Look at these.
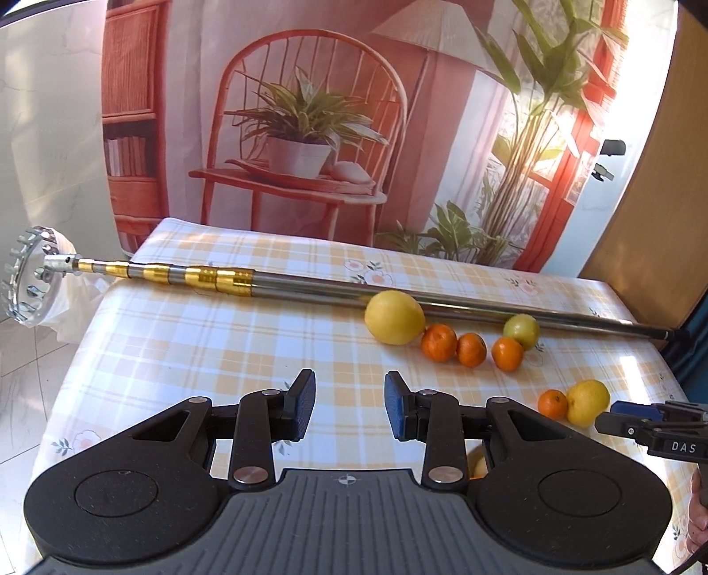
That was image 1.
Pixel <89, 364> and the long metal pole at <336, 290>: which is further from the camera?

the long metal pole at <336, 290>

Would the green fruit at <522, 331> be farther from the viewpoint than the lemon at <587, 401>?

yes

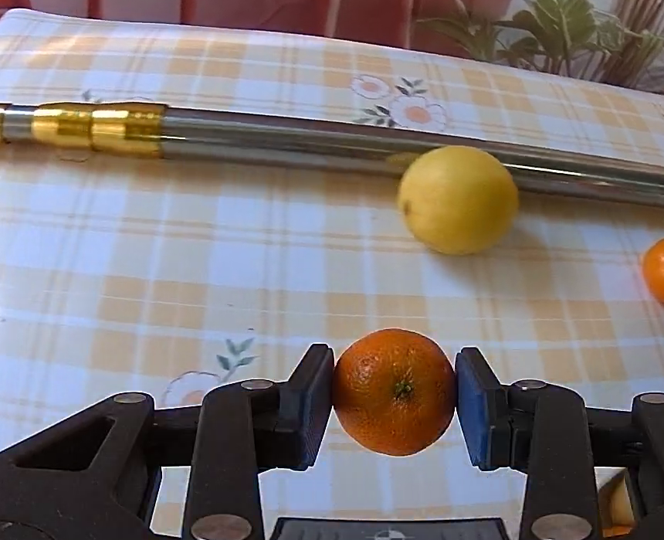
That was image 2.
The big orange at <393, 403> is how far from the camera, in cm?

~13.4 cm

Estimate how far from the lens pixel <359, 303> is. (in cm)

~27.6 cm

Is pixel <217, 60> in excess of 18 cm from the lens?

yes

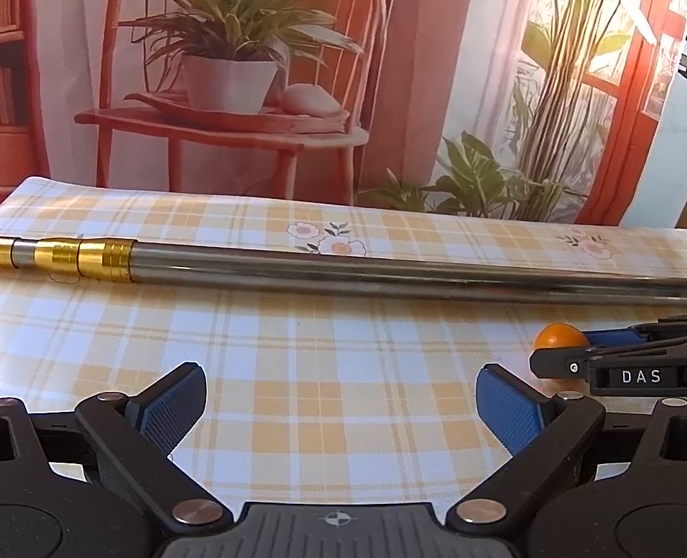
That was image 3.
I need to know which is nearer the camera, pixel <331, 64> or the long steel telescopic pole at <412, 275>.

the long steel telescopic pole at <412, 275>

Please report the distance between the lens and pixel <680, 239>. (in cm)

~50.9 cm

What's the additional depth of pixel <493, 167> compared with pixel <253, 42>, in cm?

~12.6 cm

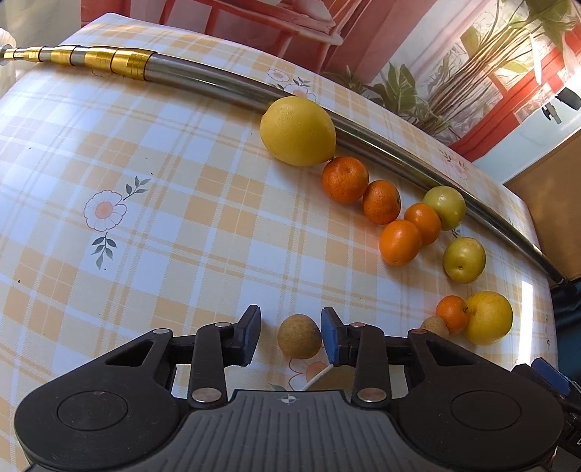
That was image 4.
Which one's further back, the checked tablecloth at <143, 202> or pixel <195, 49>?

pixel <195, 49>

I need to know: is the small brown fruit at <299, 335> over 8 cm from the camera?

yes

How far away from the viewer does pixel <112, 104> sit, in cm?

~19.1 cm

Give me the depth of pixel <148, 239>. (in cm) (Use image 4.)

~16.3 cm

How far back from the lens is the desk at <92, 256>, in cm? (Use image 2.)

~26.9 cm

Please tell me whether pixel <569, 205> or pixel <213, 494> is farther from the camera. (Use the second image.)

pixel <569, 205>

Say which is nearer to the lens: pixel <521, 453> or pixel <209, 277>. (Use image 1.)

pixel <521, 453>

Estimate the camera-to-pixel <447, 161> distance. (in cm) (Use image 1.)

~67.3 cm

